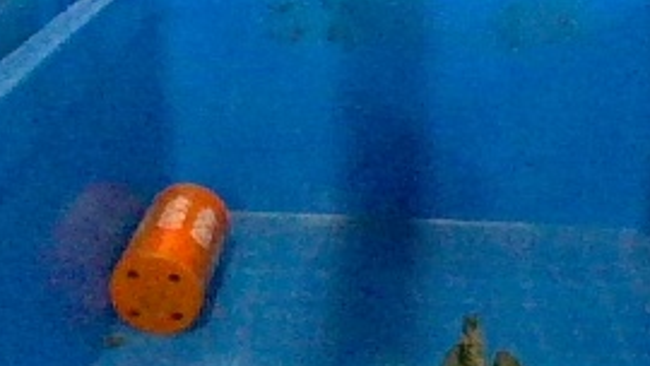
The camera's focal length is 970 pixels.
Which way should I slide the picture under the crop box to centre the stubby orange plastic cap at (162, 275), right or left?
right
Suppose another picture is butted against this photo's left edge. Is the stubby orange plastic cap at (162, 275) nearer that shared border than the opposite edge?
yes
